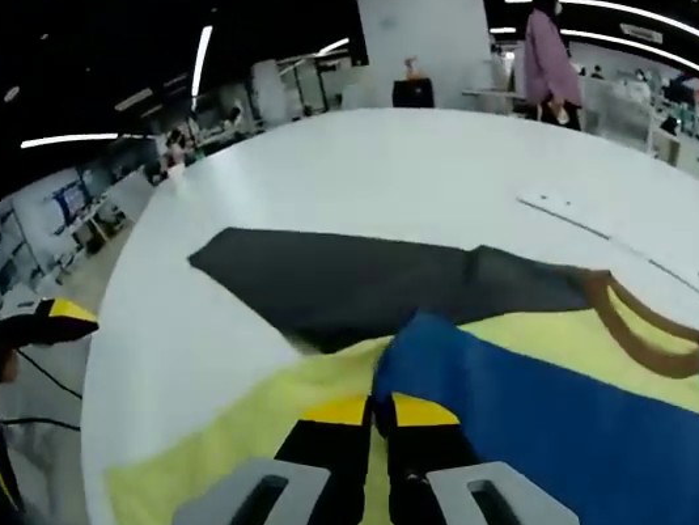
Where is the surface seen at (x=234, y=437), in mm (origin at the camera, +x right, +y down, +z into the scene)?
(-73, 106, 135)

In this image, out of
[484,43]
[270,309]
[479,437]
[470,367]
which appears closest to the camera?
[479,437]

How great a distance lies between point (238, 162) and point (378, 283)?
82.0 cm

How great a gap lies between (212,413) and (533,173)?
1.581 feet

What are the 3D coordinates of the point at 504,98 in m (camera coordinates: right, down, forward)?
(1.373, -1.511, 1.918)

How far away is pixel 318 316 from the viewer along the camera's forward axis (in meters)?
0.209

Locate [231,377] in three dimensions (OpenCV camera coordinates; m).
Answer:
(-0.088, 0.084, 0.179)

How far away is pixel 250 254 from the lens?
0.311m

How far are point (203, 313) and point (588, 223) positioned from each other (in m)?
0.419

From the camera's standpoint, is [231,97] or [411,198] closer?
[411,198]

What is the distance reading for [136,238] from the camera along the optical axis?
529 mm

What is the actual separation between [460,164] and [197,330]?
0.434m

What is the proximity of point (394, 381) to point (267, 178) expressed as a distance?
0.530 m

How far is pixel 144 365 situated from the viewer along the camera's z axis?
203 millimetres

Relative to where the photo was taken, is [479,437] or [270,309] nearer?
[479,437]

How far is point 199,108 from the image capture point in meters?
4.072

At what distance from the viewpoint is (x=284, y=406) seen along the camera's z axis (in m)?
0.147

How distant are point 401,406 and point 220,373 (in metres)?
0.152

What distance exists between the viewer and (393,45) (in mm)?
2250

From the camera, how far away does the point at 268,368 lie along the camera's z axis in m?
0.180

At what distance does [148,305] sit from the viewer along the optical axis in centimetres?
28.4

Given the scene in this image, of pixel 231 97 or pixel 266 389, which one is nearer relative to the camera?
pixel 266 389

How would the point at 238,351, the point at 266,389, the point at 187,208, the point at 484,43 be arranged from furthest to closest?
the point at 484,43 → the point at 187,208 → the point at 238,351 → the point at 266,389
